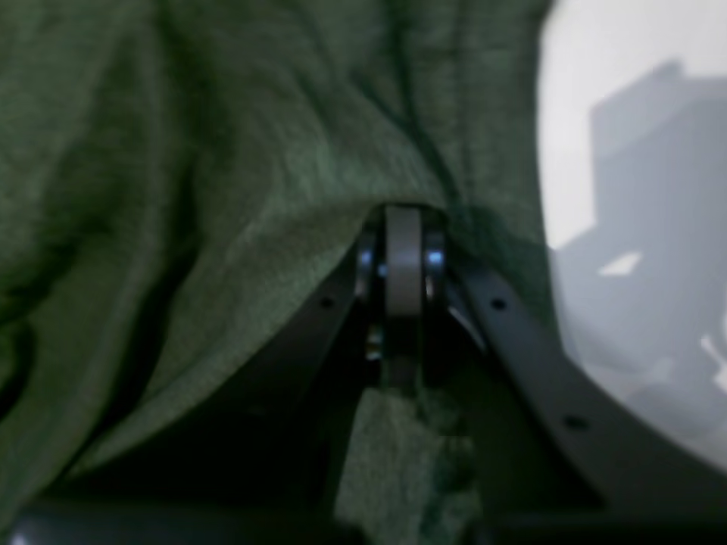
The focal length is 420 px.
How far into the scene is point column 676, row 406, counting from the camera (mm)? 104
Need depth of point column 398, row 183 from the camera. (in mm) 115
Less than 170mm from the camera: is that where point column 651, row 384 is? Yes.
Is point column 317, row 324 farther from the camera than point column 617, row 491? Yes.
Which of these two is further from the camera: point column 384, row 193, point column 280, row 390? point column 384, row 193
